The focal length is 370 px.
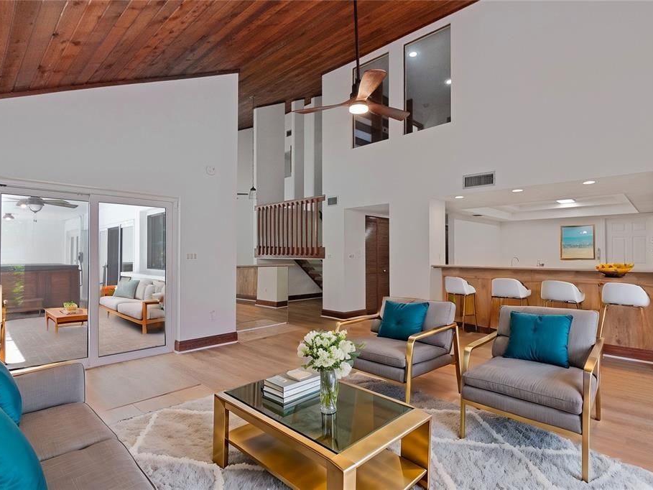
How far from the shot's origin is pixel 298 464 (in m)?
2.14

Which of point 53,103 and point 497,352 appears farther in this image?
point 53,103

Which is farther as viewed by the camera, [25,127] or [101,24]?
[25,127]

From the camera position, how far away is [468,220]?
869 centimetres

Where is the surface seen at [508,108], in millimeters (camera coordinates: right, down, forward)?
(2599, -1952, 5350)

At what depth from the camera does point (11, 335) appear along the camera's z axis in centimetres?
394

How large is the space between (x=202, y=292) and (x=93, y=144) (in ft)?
7.43

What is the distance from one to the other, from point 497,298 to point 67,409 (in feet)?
18.2

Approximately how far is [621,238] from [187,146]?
8.52 meters

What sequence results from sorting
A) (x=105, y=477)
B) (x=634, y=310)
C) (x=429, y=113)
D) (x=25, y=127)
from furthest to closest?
(x=429, y=113)
(x=634, y=310)
(x=25, y=127)
(x=105, y=477)

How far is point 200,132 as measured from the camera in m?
5.27

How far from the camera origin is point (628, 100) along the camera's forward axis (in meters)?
4.44

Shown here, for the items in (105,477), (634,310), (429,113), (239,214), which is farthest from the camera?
(239,214)

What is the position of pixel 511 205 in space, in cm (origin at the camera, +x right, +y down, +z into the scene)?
(368, -78, 746)

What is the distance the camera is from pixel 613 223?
7.90 m

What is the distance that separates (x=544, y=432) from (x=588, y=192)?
413 cm

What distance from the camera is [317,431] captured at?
197 centimetres

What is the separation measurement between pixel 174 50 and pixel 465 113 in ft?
13.7

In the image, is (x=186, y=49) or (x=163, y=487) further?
(x=186, y=49)

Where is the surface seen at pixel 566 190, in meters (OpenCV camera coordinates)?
(3.43, -0.78, 5.37)

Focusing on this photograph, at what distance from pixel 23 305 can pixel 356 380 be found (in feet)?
12.0

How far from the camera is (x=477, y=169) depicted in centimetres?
566

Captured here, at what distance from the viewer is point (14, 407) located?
184 cm
